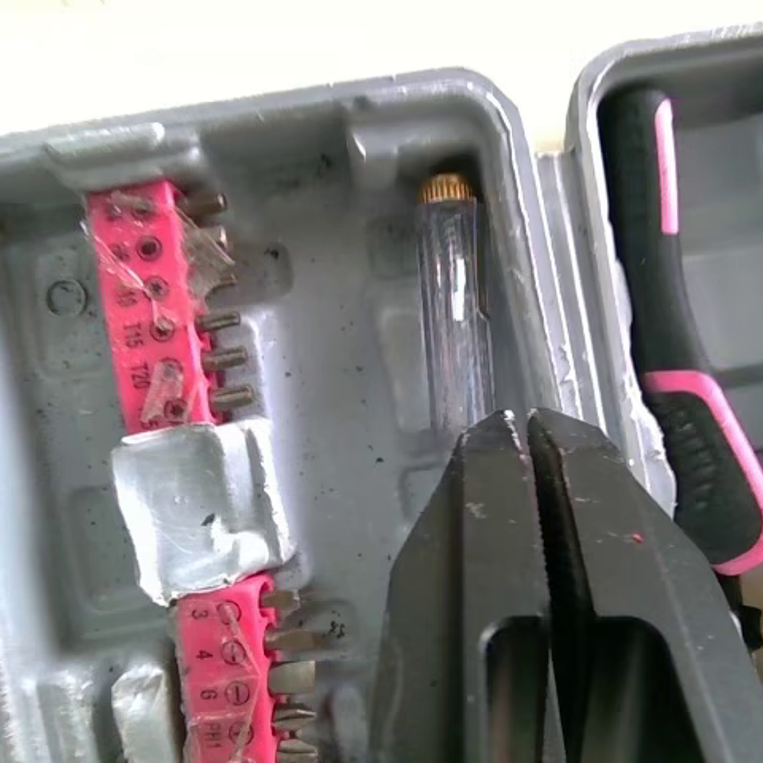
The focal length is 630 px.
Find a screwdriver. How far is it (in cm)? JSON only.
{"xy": [730, 512], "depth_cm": 11.8}
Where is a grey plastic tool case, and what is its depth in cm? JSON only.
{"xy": [320, 167], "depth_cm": 12.4}
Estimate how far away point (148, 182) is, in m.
0.109
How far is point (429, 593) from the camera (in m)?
0.061
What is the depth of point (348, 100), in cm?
10.8
